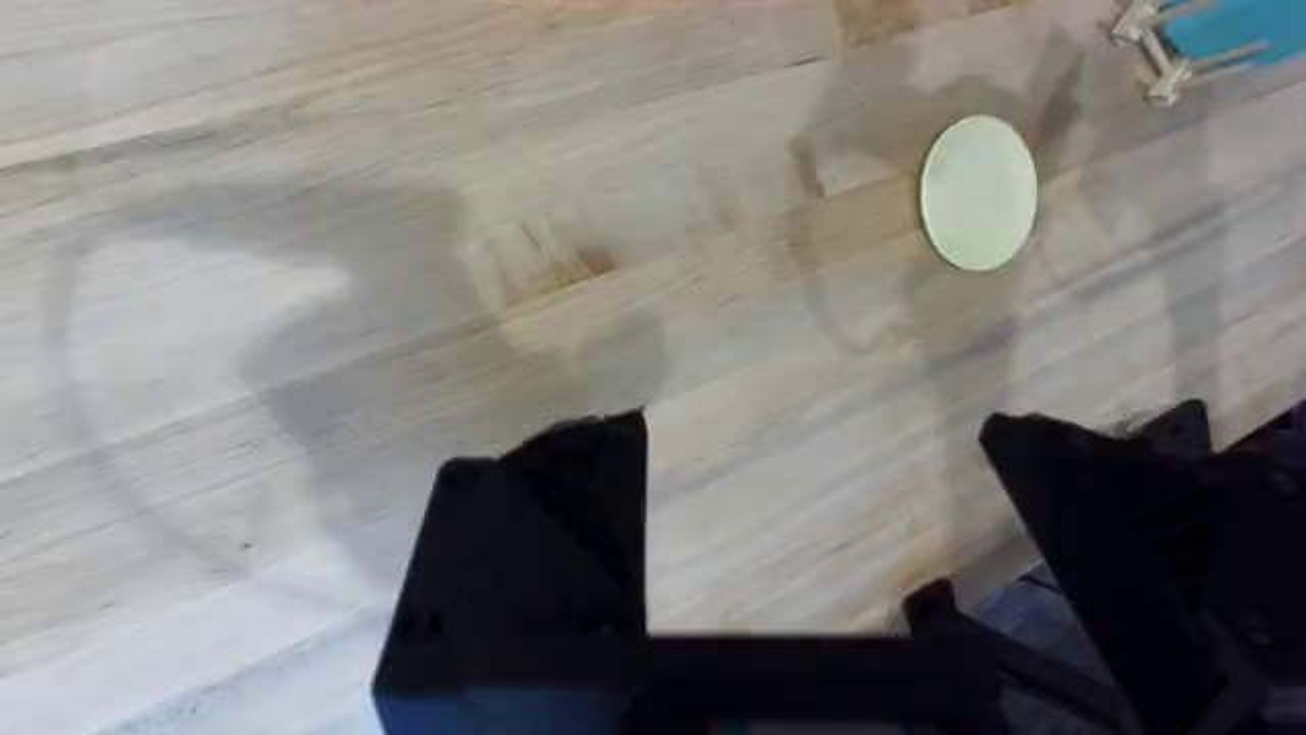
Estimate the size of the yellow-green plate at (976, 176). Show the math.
True size ≈ 11.4 cm
Opposite edges: (979, 117), (979, 270)
Apparent size = 270 − 117 = 153 px
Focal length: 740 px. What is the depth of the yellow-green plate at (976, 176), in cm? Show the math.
Distance = focal length × true size / apparent size = 740 × 11.4 / 153 = 55.1 cm
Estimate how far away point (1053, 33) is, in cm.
58.4
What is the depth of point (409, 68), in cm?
40.8
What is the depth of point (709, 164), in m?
0.48
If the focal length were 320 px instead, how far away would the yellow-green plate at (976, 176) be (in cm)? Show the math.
Distance = focal length × true size / apparent size = 320 × 11.4 / 153 = 23.8 cm
